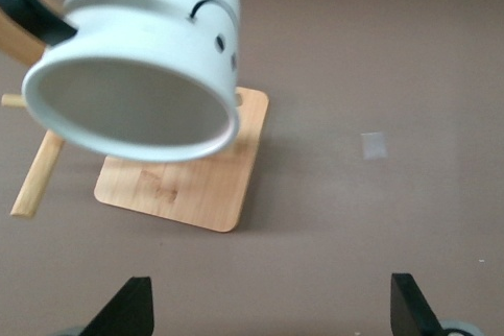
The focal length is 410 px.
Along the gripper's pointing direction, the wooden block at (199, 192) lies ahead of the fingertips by 26.5 cm.
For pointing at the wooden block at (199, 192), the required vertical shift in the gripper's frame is down.
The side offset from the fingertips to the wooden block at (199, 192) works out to 9.7 cm to the left.
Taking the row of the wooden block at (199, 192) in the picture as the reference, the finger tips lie below it.
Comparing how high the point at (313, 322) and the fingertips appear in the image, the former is lower.
